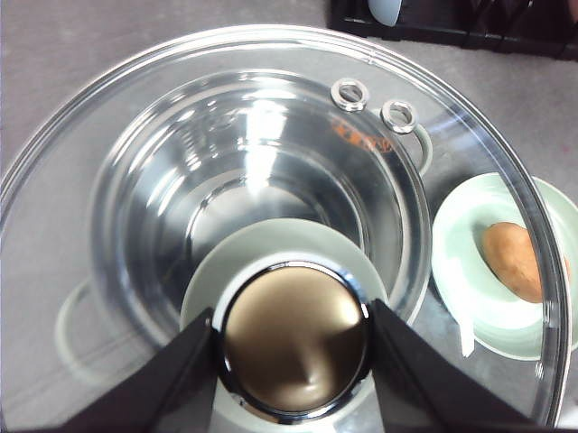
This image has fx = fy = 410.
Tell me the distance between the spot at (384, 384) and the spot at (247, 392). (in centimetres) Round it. 3 centimetres.
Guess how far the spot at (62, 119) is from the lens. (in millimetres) 158 millimetres.
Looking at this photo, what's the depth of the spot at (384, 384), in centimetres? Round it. 10 centimetres.
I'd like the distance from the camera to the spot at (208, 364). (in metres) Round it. 0.10 metres.
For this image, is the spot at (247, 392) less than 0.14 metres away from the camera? Yes.
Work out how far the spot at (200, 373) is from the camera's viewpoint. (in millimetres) 90 millimetres.
